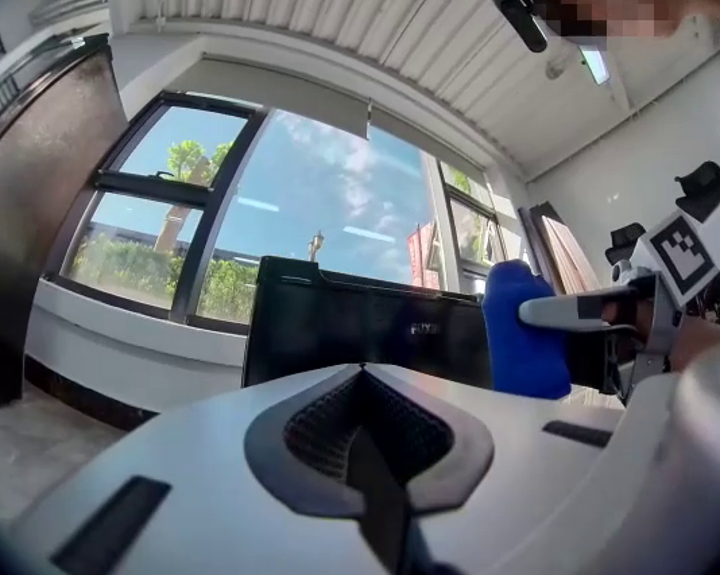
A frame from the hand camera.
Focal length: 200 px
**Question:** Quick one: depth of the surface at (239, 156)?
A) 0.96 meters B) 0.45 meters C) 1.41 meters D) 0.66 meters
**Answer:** A)

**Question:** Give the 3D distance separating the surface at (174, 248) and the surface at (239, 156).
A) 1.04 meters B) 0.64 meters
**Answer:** B)

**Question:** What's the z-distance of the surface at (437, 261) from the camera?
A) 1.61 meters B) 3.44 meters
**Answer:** A)

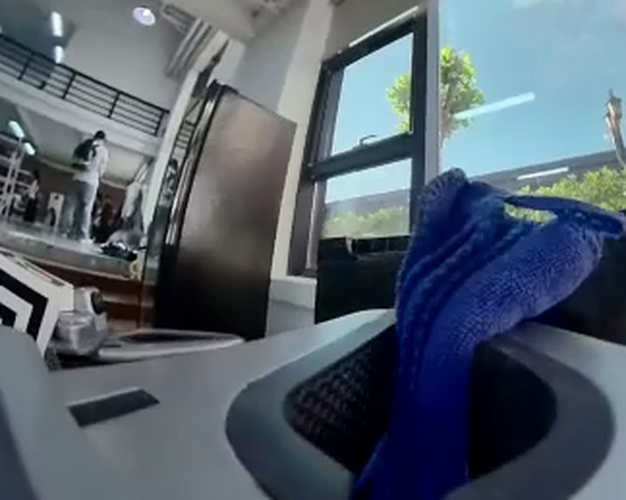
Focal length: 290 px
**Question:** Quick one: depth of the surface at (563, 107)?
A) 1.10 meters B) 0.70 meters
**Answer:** B)

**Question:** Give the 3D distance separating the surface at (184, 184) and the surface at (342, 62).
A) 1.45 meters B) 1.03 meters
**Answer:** A)

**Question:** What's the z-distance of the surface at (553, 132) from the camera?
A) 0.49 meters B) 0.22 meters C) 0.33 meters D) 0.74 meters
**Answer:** D)

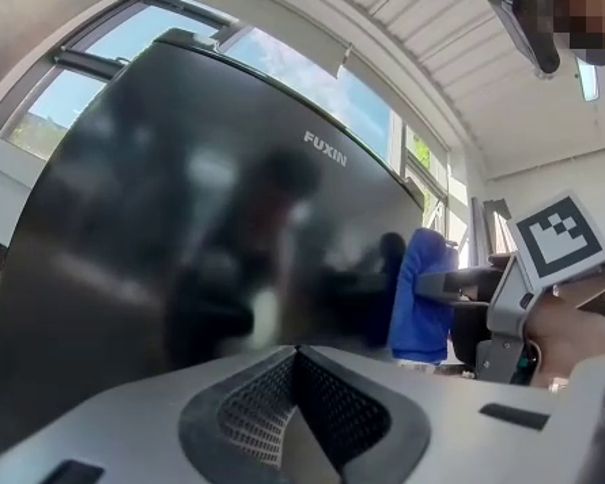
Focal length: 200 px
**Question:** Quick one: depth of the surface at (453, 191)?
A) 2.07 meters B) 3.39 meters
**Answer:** A)

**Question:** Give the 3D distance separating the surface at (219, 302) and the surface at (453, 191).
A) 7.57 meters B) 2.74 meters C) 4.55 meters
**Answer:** B)

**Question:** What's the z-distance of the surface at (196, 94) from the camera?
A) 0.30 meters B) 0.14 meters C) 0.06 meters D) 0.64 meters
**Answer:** B)

